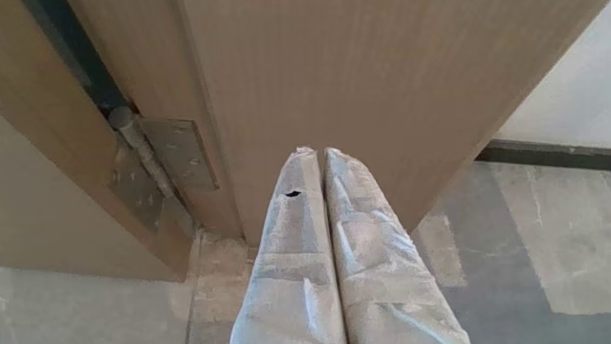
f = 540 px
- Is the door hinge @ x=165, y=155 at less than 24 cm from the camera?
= no
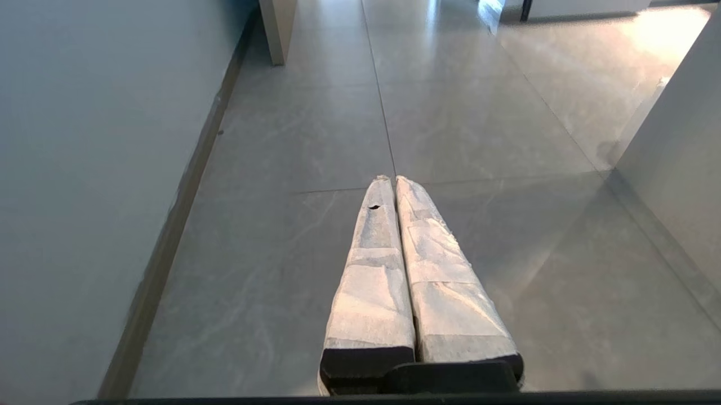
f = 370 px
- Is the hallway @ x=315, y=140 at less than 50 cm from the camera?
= no
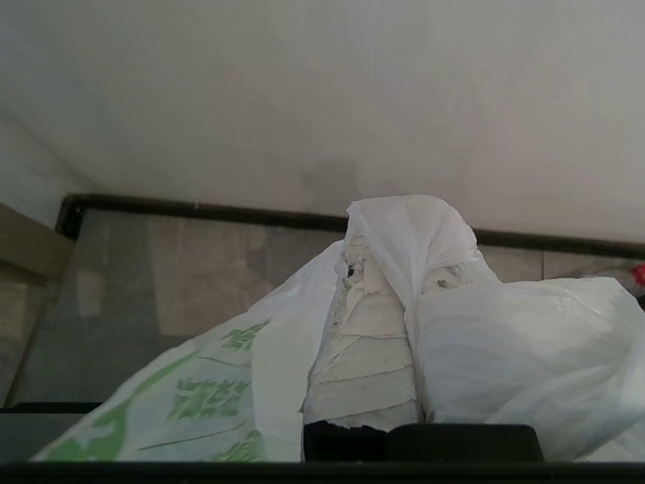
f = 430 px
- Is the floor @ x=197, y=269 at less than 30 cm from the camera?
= no
